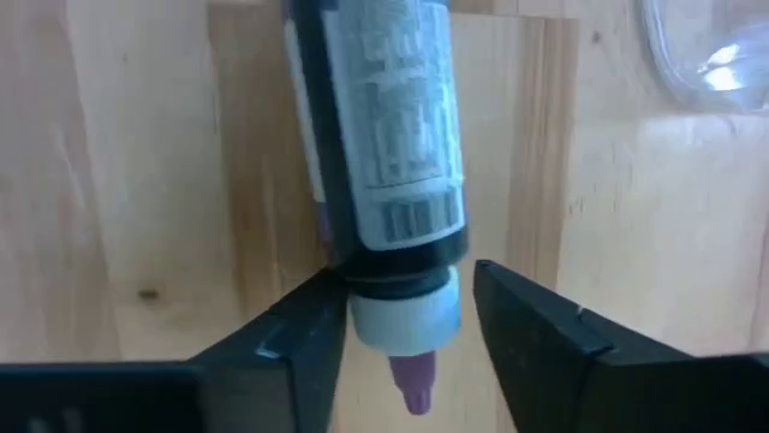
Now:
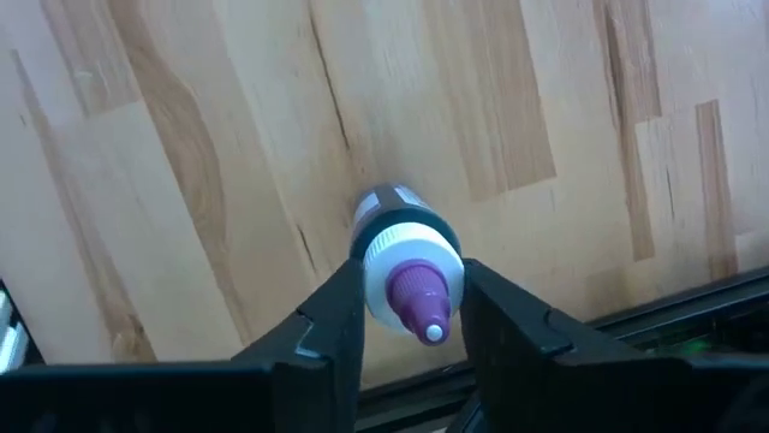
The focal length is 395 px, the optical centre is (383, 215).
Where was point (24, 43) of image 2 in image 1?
out of view
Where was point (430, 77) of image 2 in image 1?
out of view
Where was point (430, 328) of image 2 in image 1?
moved
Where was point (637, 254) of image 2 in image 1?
out of view
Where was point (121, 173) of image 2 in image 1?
out of view
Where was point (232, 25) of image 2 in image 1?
out of view
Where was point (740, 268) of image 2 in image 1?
out of view
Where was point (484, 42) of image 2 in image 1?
out of view
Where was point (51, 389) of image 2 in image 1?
on the gripper
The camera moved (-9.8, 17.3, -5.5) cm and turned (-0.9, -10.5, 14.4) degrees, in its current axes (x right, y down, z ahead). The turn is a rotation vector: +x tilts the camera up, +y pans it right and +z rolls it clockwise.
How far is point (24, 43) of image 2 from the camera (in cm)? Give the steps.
Same point in image 1: out of view, so can't triangulate
Depth ≈ 17.3 cm
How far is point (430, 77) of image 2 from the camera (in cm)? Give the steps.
Same point in image 1: out of view, so can't triangulate
Depth ≈ 18.4 cm
